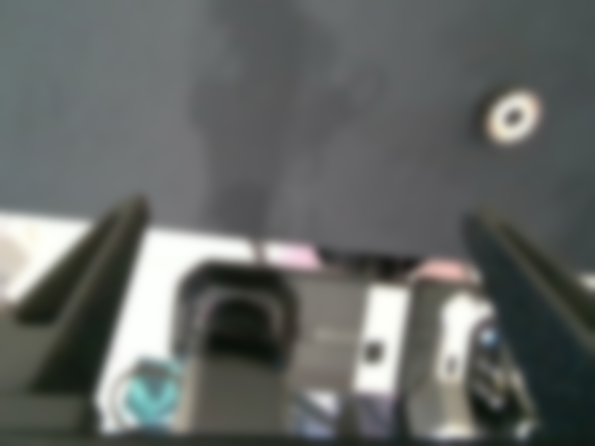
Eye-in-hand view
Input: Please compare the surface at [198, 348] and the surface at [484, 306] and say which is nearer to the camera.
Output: I'd say the surface at [198, 348].
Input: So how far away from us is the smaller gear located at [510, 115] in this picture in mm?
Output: Close to 343 mm.
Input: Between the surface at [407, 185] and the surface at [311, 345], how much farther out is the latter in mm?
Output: Looks like 110 mm.
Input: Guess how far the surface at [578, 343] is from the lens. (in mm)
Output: Its depth is about 80 mm.
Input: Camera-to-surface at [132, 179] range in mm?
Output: The depth is 365 mm.
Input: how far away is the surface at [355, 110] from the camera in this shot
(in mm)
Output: The depth is 346 mm.
